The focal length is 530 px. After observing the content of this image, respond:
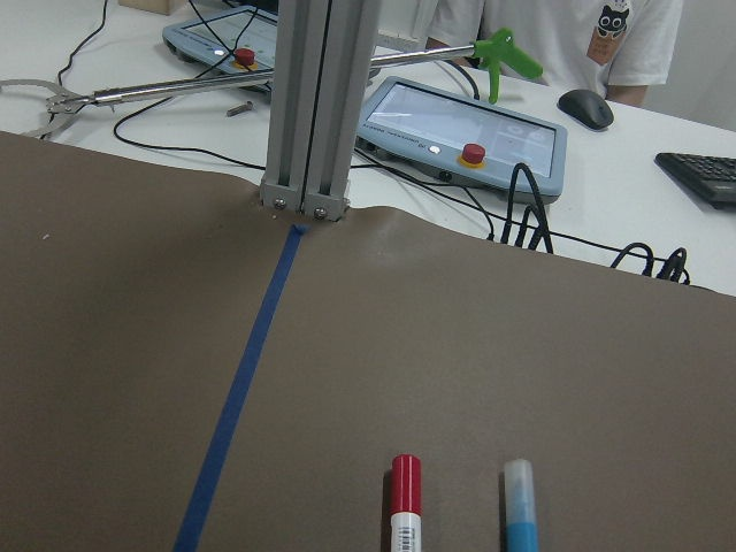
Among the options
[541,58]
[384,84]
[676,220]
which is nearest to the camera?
[676,220]

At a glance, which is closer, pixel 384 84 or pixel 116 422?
pixel 116 422

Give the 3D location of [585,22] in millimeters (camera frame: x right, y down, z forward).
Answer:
(462, -543, 1130)

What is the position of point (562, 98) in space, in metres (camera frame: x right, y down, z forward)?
(0.360, -0.332, 0.985)

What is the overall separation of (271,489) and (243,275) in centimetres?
15.6

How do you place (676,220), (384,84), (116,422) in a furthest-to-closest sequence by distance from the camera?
(384,84), (676,220), (116,422)

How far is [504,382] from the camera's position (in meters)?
0.35

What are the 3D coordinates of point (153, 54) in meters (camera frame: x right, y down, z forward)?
(-0.335, -0.350, 0.832)

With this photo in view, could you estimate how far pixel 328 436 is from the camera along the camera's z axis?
30.0 cm

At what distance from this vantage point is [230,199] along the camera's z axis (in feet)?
1.41

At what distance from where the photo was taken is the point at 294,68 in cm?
35.4

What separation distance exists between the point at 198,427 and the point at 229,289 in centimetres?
10.5

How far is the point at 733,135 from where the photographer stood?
105.8cm

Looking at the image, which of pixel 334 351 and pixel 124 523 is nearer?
pixel 124 523

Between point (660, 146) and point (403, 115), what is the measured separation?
0.50m

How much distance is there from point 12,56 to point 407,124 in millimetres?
565

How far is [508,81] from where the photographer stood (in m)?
1.03

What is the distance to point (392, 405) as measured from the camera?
0.32 m

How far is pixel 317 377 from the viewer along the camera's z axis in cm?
32.7

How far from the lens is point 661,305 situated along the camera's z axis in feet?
1.46

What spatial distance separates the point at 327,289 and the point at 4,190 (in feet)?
0.82

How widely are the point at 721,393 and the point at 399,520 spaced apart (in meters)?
0.27

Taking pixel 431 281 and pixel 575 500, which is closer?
pixel 575 500
